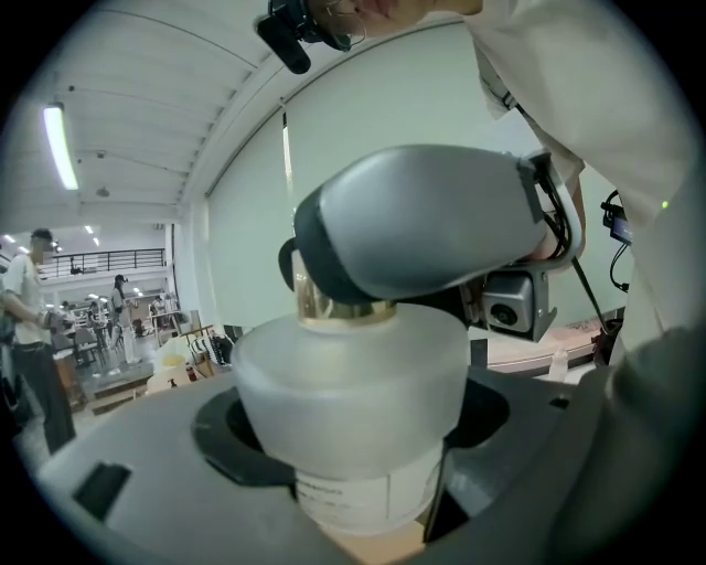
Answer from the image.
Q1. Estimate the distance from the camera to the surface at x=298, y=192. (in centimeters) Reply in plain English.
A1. It's about 96.2 centimetres away.

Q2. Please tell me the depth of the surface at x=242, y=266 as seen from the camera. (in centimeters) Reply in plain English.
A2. Looks like 133.4 centimetres.

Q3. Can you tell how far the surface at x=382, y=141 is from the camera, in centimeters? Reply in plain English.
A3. About 70.0 centimetres.

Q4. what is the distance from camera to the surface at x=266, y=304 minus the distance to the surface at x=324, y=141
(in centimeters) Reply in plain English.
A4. Approximately 34.3 centimetres.

